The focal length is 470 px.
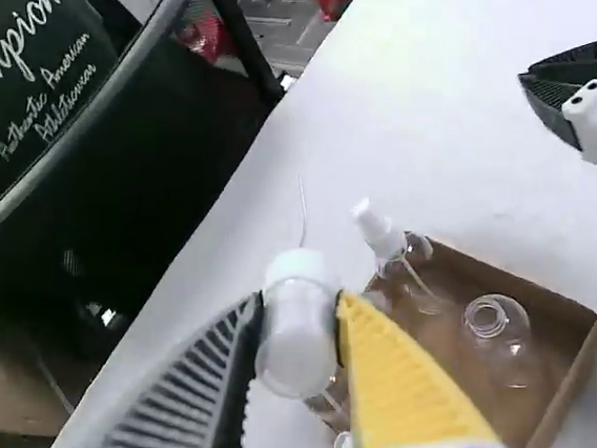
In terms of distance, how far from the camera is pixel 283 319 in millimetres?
119

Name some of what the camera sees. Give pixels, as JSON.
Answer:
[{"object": "open-necked bottle", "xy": [492, 321]}]

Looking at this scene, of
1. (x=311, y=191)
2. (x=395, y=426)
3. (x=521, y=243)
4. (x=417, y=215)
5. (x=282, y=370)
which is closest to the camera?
(x=395, y=426)

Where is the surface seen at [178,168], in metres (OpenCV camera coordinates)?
(-0.163, -0.075, 0.647)

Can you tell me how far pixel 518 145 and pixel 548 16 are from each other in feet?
0.558

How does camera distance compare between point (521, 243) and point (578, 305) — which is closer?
point (578, 305)

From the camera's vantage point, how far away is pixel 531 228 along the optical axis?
394mm

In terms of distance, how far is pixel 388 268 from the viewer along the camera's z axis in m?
0.343

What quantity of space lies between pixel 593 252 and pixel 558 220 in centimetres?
3.8

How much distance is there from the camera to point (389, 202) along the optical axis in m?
0.478

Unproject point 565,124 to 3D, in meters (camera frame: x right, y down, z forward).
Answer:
(0.145, -0.054, 0.255)

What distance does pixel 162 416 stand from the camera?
83mm

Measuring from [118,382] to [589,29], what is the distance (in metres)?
0.613

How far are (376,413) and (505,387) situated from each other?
0.307 meters

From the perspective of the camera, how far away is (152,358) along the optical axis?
1.724 feet

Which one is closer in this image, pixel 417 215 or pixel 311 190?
pixel 417 215

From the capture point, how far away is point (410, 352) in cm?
9.4

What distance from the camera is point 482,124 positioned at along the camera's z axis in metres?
0.470
